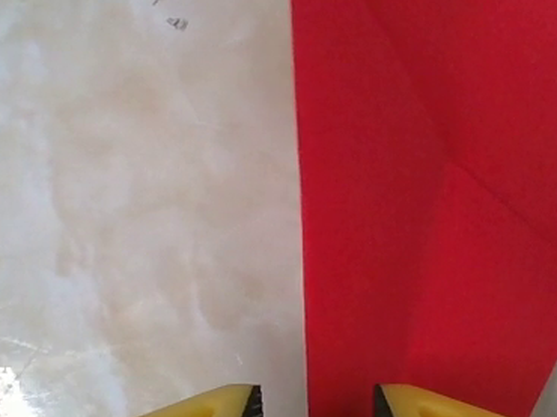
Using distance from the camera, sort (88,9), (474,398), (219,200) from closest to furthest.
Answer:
1. (474,398)
2. (219,200)
3. (88,9)

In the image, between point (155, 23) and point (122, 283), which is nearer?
point (122, 283)

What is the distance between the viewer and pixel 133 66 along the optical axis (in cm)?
15.0

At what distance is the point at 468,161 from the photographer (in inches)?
5.06

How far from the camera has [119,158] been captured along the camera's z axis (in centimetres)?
14.3

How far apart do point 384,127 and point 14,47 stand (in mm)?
100

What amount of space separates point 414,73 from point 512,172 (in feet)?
0.102

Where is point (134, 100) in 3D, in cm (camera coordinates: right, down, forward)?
(-3.5, -2.7, 14.7)

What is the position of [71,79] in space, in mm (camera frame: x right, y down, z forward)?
(-52, -33, 152)

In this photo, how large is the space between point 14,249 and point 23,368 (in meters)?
0.027

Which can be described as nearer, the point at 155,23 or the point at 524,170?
the point at 524,170

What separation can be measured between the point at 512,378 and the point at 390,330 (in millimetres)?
25

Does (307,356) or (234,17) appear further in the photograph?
(234,17)

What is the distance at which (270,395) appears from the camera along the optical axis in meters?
0.120

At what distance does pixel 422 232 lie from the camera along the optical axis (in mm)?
124

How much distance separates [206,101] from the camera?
0.473 ft

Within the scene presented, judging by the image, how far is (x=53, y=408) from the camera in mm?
126

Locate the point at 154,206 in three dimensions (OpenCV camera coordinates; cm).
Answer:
(-2.8, 0.0, 13.7)

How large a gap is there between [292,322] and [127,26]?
88 millimetres

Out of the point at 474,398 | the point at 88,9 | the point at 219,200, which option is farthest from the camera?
the point at 88,9

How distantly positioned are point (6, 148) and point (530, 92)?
0.125 meters

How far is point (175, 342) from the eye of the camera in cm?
12.6

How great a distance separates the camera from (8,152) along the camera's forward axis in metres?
0.147
